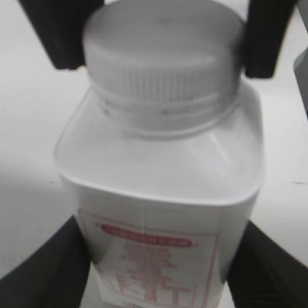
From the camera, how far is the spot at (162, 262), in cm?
It's about 9.4 centimetres away.
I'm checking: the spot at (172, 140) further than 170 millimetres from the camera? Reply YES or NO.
NO
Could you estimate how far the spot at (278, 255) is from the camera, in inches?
3.5 inches from the camera.
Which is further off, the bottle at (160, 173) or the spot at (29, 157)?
The spot at (29, 157) sits farther back.
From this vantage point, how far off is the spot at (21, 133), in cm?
The depth is 20.8 centimetres.
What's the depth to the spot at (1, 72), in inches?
Estimated at 9.9 inches.
